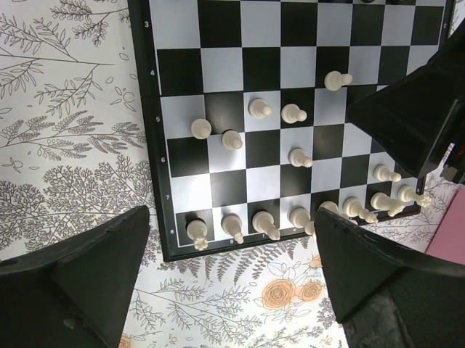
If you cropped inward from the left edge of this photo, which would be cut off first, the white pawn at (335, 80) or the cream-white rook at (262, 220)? the cream-white rook
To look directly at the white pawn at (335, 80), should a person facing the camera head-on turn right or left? left
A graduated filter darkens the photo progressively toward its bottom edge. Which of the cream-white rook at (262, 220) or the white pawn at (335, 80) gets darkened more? the cream-white rook
